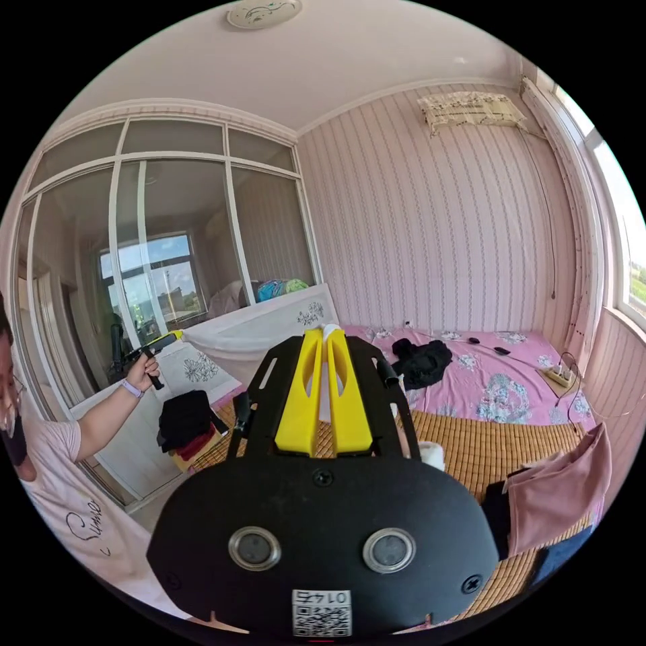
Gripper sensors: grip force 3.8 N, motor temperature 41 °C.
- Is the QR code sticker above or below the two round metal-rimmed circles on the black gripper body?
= Below
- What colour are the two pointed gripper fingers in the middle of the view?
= The gripper fingers are bright yellow.
- Work out how far the black garment at (421,359) is from the spot at (416,389). Answer in cm.
= 22.2
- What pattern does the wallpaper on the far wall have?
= Vertical stripes
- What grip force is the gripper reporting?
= The gripper is reporting a grip force of 3.8 N.
- What distance separates the spot at (352,167) from the spot at (447,456)? Answer in cm.
= 212.0
- Report the depth value at the black garment at (421,359). Answer in cm.
= 103.8
- What depth would a depth sensor at the camera report for the spot at (410,192)? Answer in cm.
= 120.8
